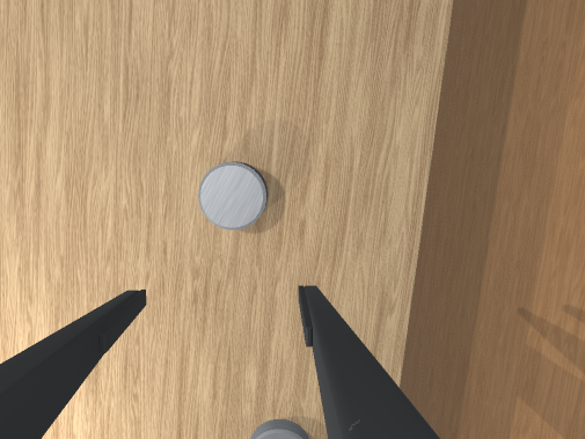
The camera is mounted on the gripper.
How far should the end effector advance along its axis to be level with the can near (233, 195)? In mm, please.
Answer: About 274 millimetres
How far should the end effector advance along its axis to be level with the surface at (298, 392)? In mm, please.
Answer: About 301 millimetres
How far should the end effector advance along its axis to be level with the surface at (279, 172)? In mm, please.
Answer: About 307 millimetres
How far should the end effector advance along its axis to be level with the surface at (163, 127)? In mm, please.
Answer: About 316 millimetres
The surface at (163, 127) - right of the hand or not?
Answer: No
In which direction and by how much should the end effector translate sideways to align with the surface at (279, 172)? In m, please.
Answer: 0.026 metres to the right
